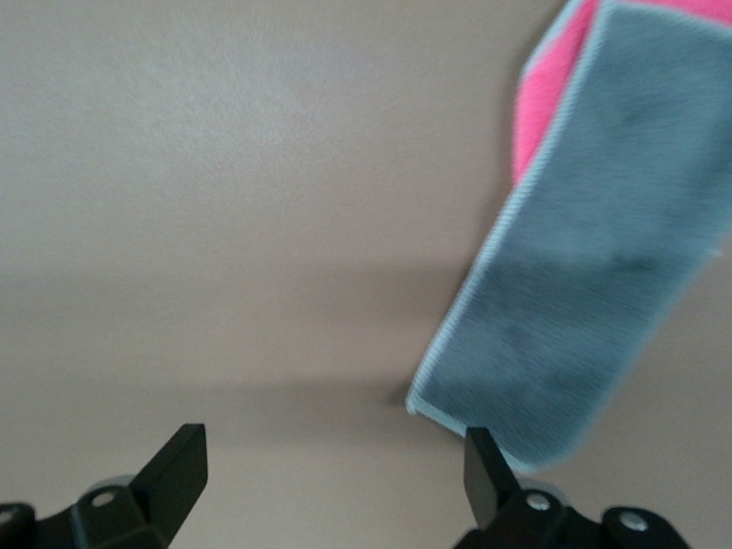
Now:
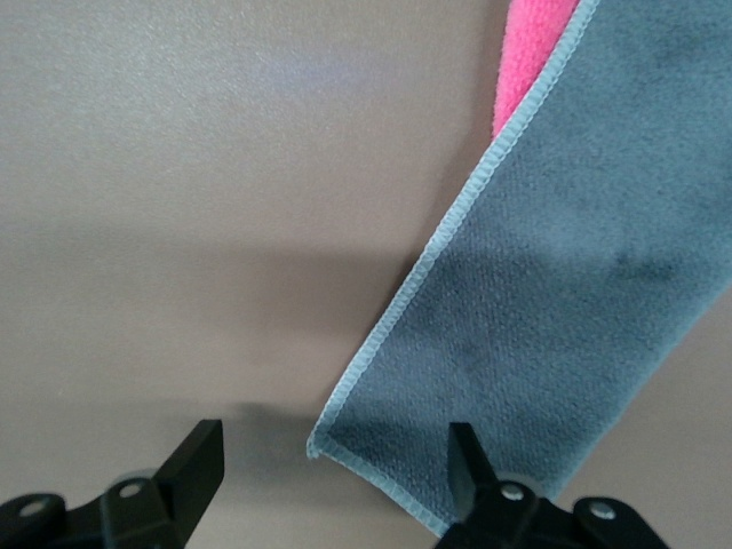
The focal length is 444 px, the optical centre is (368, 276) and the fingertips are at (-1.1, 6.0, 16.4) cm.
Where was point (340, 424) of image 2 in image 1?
[427, 389]
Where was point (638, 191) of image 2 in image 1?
[622, 211]
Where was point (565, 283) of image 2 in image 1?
[577, 279]
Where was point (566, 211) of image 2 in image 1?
[572, 230]
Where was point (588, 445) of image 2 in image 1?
[607, 392]
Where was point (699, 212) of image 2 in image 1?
[670, 220]
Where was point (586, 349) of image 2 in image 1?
[597, 324]
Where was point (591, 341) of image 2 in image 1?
[601, 318]
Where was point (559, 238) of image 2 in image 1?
[570, 249]
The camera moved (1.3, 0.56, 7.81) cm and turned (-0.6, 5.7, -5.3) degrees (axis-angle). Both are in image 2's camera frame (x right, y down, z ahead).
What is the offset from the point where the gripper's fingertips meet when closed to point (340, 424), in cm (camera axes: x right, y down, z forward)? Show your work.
In image 1: (427, 389)
Lens distortion: small
Corrected for the turn = (427, 389) rotated by (0.6, -5.7, 5.3) degrees = (372, 386)
Parallax in y = 386 - 424 = -38 px
Pixels from centre = 386 - 276 = 110 px
Depth = (focal length * move down - pixels from centre * move ahead) / parallax = (444 * 0.56 - 110 * 7.81) / (-38) = (248.64 - 859.1) / (-38) = -610.46 / (-38) = 16.1 cm
Right of the camera = (x - centre x) * depth / focal length = (340 - 368) * 16.1 / 444 = -1.0 cm
Down from the camera = (y - centre y) * depth / focal length = (424 - 276) * 16.1 / 444 = 5.4 cm
Offset = (right, down, depth) - fingertips = (-1.0, 5.4, 16.1) - (-1.1, 6.0, 16.4) = (0.1, -0.6, -0.3) cm
Is that point where the fingertips would close? yes
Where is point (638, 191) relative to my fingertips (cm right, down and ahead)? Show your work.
In image 1: (622, 211)
Lens distortion: small
Corrected for the turn = (622, 211) rotated by (0.6, -5.7, 5.3) degrees = (571, 230)
Parallax in x = 571 - 638 = -67 px
Pixels from centre = 571 - 368 = 203 px
Depth = (focal length * move right - pixels from centre * move ahead) / parallax = (444 * 1.3 - 203 * 7.81) / (-67) = (577.2 - 1585.43) / (-67) = -1008.23 / (-67) = 15.0 cm
Right of the camera = (x - centre x) * depth / focal length = (638 - 368) * 15.0 / 444 = 9.1 cm
Down from the camera = (y - centre y) * depth / focal length = (191 - 276) * 15.0 / 444 = -2.9 cm
Offset = (right, down, depth) - fingertips = (9.1, -2.9, 15.0) - (-1.1, 6.0, 16.4) = (10.2, -8.9, -1.4) cm
Is that point where the fingertips would close? no
